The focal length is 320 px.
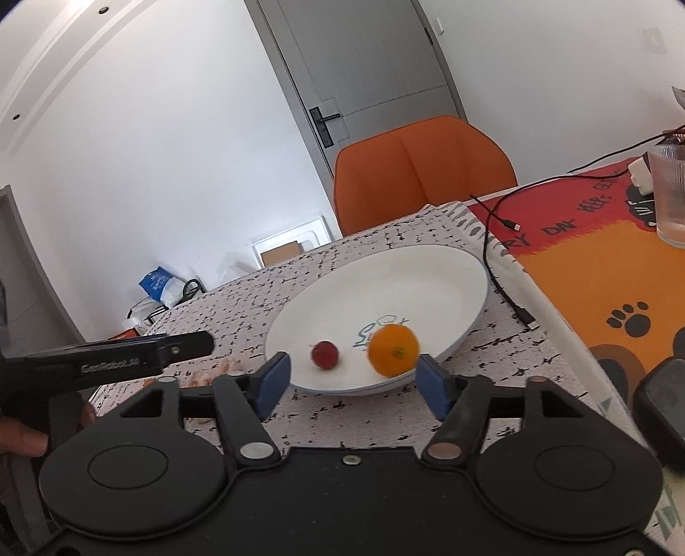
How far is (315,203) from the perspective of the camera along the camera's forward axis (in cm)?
176.8

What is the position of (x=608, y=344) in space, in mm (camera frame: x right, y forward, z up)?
(190, 178, -46)

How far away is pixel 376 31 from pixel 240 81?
797 millimetres

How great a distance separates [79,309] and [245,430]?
3038mm

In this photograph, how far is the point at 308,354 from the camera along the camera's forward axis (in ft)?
0.960

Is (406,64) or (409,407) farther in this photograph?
(406,64)

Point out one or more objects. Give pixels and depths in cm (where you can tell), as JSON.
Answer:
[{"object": "black cable", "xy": [486, 253]}, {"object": "plate", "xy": [407, 278], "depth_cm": 33.5}]

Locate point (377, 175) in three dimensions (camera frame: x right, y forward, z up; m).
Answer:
(0.064, 0.780, 0.272)

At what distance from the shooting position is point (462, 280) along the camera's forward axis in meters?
0.275

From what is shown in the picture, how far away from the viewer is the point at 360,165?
0.776 meters

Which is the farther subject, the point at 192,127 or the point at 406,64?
the point at 192,127

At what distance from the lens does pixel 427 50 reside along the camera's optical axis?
1369 millimetres

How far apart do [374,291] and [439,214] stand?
22.6cm

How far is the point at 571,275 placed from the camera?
0.261m

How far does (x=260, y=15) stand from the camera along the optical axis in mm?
1255

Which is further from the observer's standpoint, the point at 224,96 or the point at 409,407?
the point at 224,96

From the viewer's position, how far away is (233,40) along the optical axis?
1327 millimetres

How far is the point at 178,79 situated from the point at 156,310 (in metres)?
1.519
